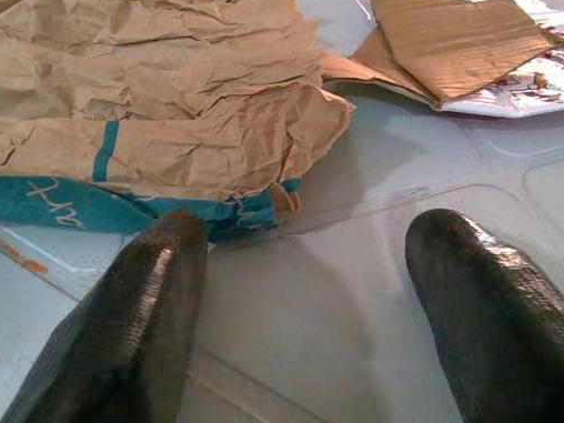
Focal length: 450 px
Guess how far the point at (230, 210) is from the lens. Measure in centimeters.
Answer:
I'd say 11.1cm.
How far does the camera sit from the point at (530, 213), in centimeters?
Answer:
11.7cm from the camera.
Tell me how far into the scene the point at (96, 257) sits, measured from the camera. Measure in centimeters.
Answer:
9.6cm, roughly.
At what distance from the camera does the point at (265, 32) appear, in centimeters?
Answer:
About 14.4cm.
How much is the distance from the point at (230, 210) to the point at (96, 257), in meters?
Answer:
Roughly 0.033m in a straight line.
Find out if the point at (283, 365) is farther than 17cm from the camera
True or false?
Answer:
false
